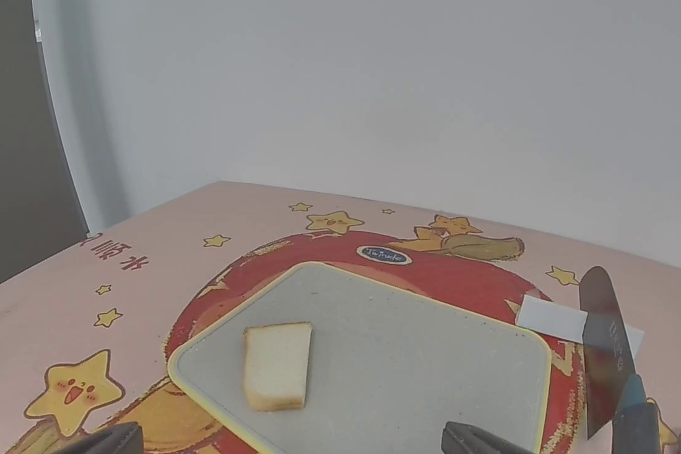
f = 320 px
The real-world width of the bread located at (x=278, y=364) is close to 4.5 cm.
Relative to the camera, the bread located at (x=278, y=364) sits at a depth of 22.2 cm.
